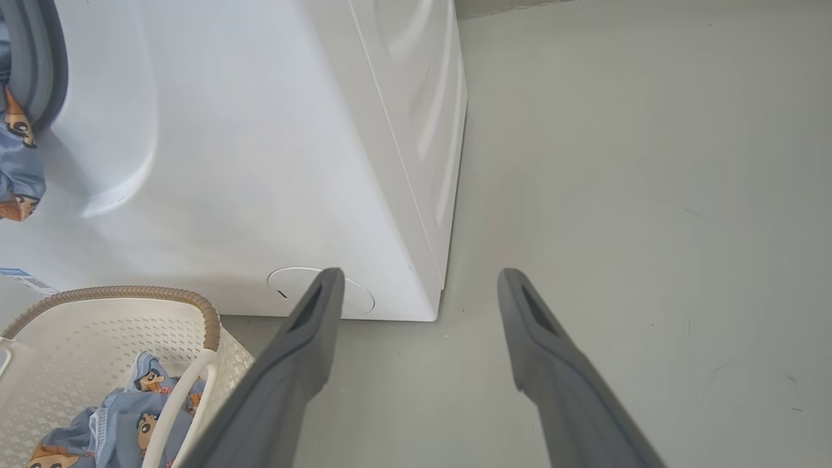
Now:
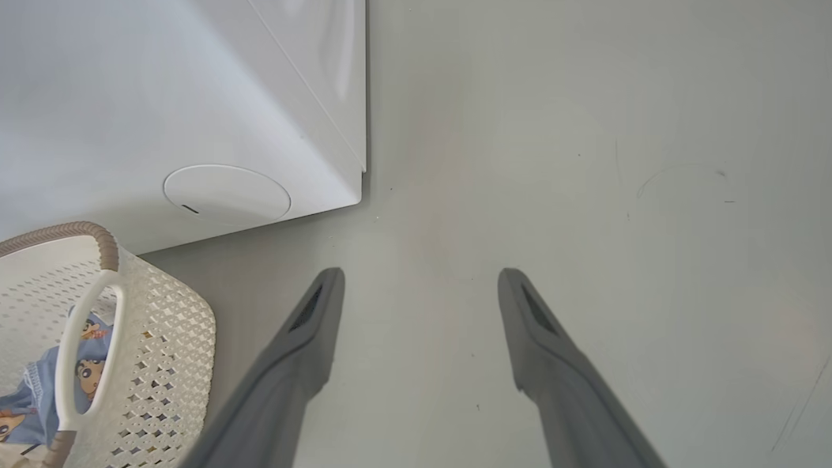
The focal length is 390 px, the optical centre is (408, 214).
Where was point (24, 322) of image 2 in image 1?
[93, 354]
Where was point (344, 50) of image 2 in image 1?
[445, 176]
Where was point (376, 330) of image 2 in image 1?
[430, 456]
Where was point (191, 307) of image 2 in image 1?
hidden
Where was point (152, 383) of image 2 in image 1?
hidden
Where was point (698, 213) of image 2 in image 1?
[770, 414]
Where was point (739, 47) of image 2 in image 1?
[820, 252]
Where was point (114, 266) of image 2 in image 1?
[215, 346]
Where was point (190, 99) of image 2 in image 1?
[330, 222]
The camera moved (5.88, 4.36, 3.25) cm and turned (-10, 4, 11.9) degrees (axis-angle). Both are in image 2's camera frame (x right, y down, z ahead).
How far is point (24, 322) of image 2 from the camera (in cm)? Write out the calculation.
Same point in image 1: (93, 354)
Lens distortion: too large to triangulate
Estimated depth ≈ 41.0 cm
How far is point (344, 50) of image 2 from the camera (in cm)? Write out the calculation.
Same point in image 1: (445, 176)
Lens distortion: small
With the camera's turn undone = (445, 176) rotated by (10, -4, -11.9) degrees = (402, 102)
Disparity in x = 402 − 344 = 58 px
Pixels from centre = 402 − 408 = -6 px
Depth = (focal length × move right − pixels from centre × move ahead) ÷ disparity = (390 × 5.88 − (-6) × 3.25) ÷ 58 = (2293.2 − (-19.5)) ÷ 58 = 2312.7 ÷ 58 = 39.9 cm
